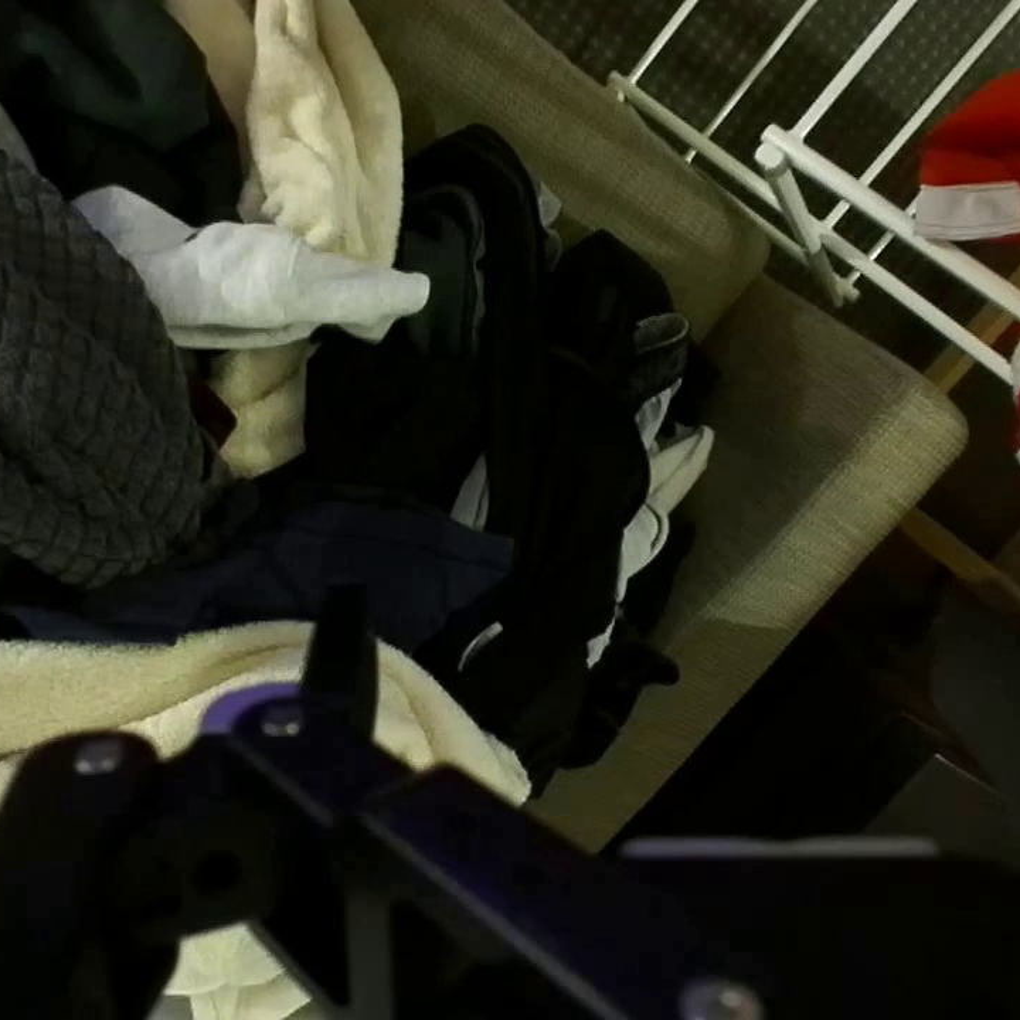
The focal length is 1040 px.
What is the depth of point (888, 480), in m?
0.860
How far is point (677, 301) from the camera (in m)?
0.973
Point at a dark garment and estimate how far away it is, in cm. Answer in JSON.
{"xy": [89, 65], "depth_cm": 61.8}
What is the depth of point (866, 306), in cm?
116.7
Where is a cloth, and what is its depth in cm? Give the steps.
Pixel: (247, 288)
Opposite edges: (226, 349), (257, 224)
Apparent size = sqrt((257 - 226)^2 + (349 - 224)^2) = 129 px
Real size ≈ 7.3 cm
Depth = focal length * real size / apparent size = 1040 * 7.3 / 129 = 58.9 cm
